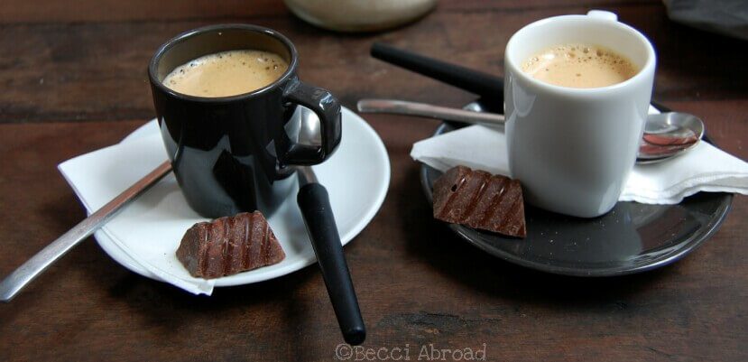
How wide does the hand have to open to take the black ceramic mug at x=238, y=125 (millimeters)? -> Just about 67 mm.
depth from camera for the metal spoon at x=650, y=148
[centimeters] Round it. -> That's 46 cm.
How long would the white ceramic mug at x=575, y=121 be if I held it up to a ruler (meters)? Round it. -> I'd put the white ceramic mug at x=575, y=121 at 0.08 m.
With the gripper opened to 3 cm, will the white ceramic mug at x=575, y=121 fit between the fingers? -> no
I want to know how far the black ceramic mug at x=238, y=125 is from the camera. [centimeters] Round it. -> I'd estimate 40 cm.
